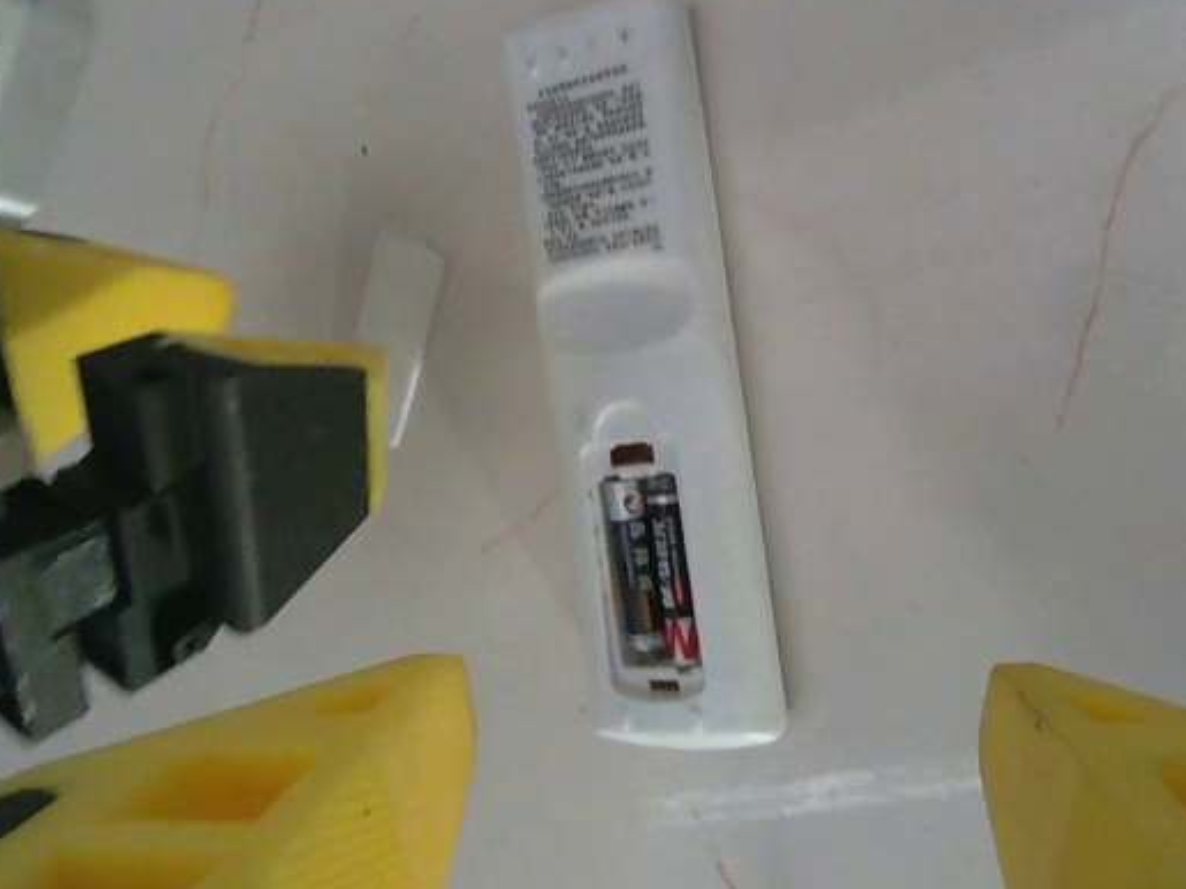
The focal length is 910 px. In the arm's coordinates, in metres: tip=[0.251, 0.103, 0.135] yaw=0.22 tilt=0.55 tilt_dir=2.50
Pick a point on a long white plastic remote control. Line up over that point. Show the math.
Long white plastic remote control: at (641, 321)
Where the gripper would land: (926, 499)
Error right in the image ≈ -0.064 m
Error up in the image ≈ 0.040 m
Image right, in the arm's axes = (cos(yaw), sin(yaw)) = (cos(0.22), sin(0.22)) = (0.976, 0.218)
Image up, in the arm's axes = (-sin(yaw), cos(yaw)) = (-0.218, 0.976)
Move = error right × image right + error up × image up = -0.064 × (0.976, 0.218) + 0.040 × (-0.218, 0.976) = (-0.071, 0.025) m
Target = tip + move = (0.251, 0.103) + (-0.071, 0.025) = (0.180, 0.128) m
Length of the move = √((-0.071)² + 0.025²) = 0.075 m
Lined up before moving (within 0.02 m)? 0.075 ≥ 0.02, so no
